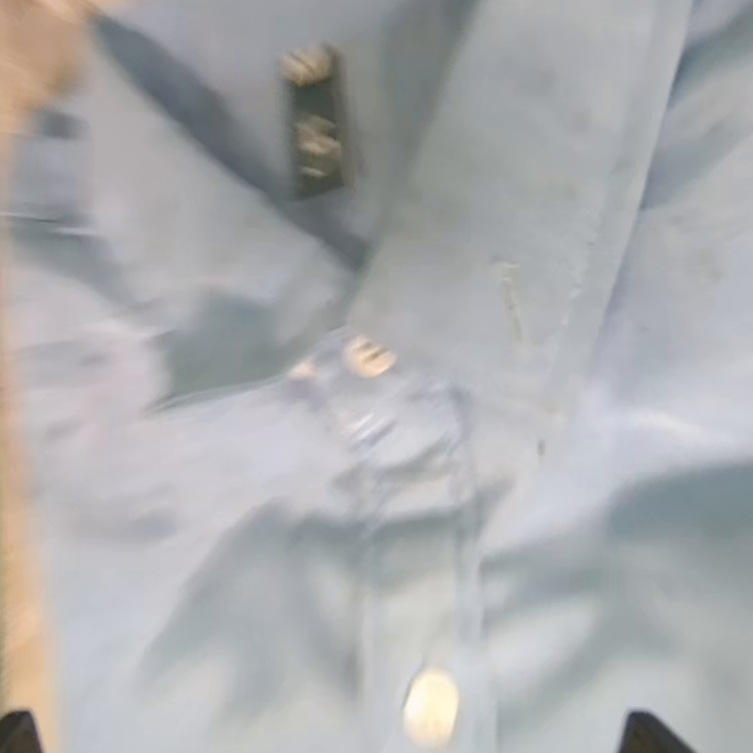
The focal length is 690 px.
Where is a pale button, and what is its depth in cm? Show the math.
Location: (429, 703)
Edges: (423, 745), (438, 668)
Size in the image = sqrt((438 - 423)**2 + (745 - 668)**2) = 78 px
Real size ~ 1.7 cm
Depth = focal length * real size / size in the image = 690 * 1.7 / 78 = 15.0 cm
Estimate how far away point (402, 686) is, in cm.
15.8
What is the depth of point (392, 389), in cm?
16.6
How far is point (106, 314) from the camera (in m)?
0.20
